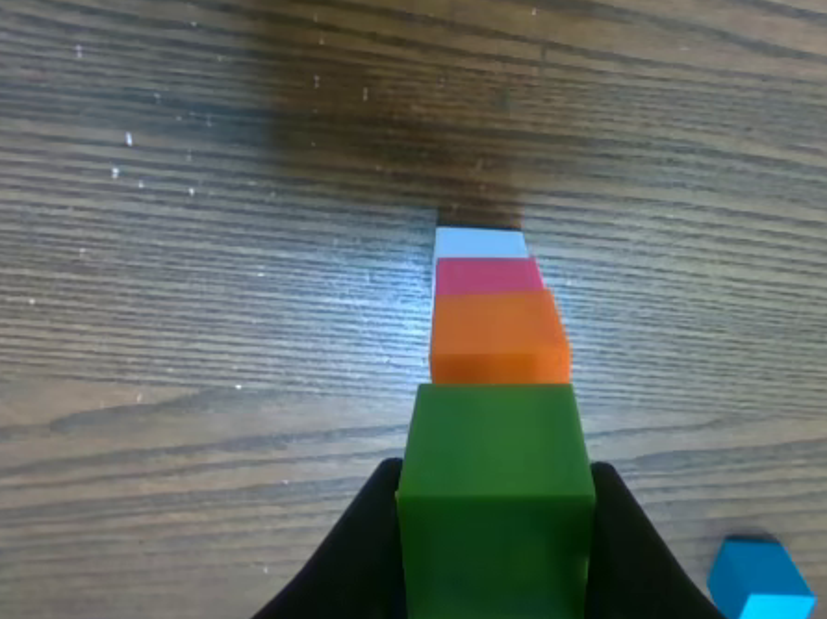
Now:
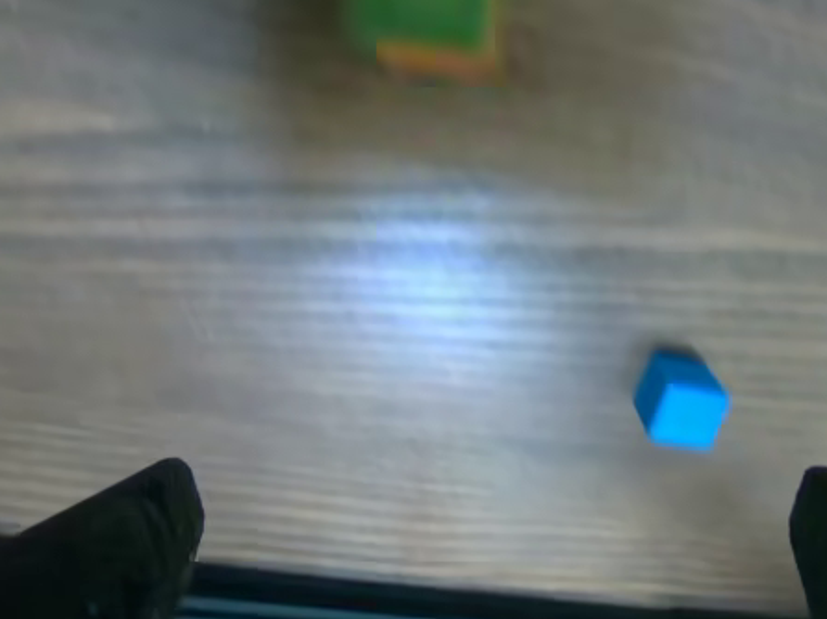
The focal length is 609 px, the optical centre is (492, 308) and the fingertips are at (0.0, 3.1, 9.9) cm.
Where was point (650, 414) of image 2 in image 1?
[734, 617]
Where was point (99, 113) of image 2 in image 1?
[129, 387]
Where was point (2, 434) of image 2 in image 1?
out of view
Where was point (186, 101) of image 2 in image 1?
[216, 367]
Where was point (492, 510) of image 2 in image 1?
out of view
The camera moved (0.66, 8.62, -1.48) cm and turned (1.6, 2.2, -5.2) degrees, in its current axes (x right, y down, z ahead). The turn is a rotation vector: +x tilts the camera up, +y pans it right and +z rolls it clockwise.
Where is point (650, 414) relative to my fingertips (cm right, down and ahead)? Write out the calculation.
In image 1: (734, 617)
Lens distortion: small
Corrected for the turn = (734, 617) rotated by (-1.6, -2.2, 5.2) degrees = (681, 654)
Shift in y = 654 - 414 = 240 px
Pixels from centre = 654 - 308 = 346 px
Depth = (focal length * move down - pixels from centre * move ahead) / shift = (609 * 8.62 - 346 * (-1.48)) / 240 = (5249.58 - (-512.08)) / 240 = 5761.66 / 240 = 24.0 cm
Right of the camera = (x - centre x) * depth / focal length = (650 - 492) * 24.0 / 609 = 6.2 cm
Down from the camera = (y - centre y) * depth / focal length = (414 - 308) * 24.0 / 609 = 4.2 cm
Offset = (right, down, depth) - fingertips = (6.2, 4.2, 24.0) - (0.0, 3.1, 9.9) = (6.2, 1.1, 14.1) cm
Would the fingertips close on that exact spot? no
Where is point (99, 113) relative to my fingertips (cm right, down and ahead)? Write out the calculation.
In image 1: (129, 387)
Lens distortion: small
Corrected for the turn = (129, 387) rotated by (-1.6, -2.2, 5.2) degrees = (89, 371)
Shift in y = 371 - 113 = 258 px
Pixels from centre = 371 - 308 = 63 px
Depth = (focal length * move down - pixels from centre * move ahead) / shift = (609 * 8.62 - 63 * (-1.48)) / 258 = (5249.58 - (-93.24)) / 258 = 5342.82 / 258 = 20.7 cm
Right of the camera ~ -13.5 cm
Down from the camera ~ -6.7 cm
Offset = (right, down, depth) - fingertips = (-13.5, -6.7, 20.7) - (0.0, 3.1, 9.9) = (-13.5, -9.8, 10.8) cm
Would the fingertips close on that exact spot? no
